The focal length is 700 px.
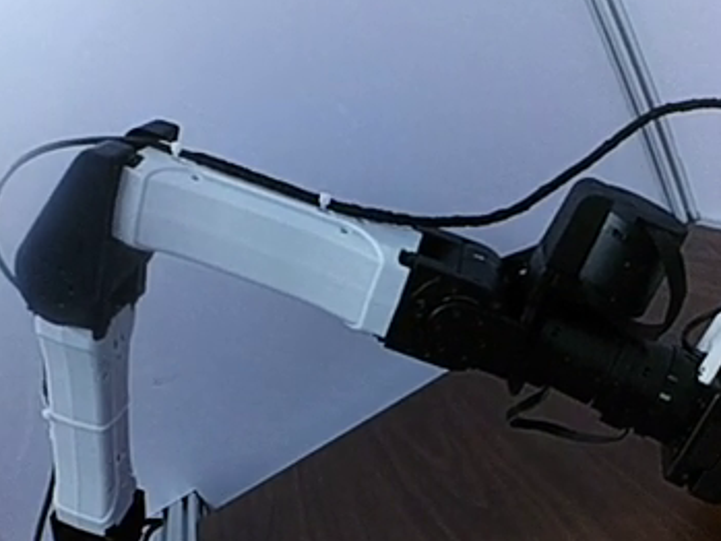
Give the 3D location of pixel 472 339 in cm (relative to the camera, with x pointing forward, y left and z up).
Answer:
(38.7, -6.2, -3.9)

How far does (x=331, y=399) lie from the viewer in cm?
81.9

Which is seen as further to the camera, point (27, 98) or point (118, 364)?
point (27, 98)

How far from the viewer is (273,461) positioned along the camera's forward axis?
82.5 cm

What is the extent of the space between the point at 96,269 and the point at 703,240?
25.94 inches

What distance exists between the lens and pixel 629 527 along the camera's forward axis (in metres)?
0.431

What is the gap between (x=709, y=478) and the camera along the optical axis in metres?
0.354

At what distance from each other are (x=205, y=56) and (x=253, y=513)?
1.590 ft

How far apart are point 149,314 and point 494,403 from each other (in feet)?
1.274

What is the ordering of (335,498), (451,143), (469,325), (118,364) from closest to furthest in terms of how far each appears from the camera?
(469,325)
(118,364)
(335,498)
(451,143)

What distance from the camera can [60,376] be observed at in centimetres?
47.2

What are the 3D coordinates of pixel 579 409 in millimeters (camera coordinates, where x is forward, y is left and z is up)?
(588, -192, -123)

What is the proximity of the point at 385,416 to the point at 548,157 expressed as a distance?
1.204 feet

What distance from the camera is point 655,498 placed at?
1.451 ft

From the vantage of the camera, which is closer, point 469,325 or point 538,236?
point 469,325

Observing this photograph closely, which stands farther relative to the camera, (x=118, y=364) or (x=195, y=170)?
(x=118, y=364)

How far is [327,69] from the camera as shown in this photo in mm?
756

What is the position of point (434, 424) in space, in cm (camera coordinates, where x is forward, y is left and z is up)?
(69.0, -7.4, -15.4)

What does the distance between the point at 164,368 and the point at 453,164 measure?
407mm

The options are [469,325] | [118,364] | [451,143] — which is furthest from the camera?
[451,143]

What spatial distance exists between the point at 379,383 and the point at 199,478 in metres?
0.249

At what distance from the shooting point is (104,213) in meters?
0.403

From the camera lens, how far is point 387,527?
57.2 centimetres
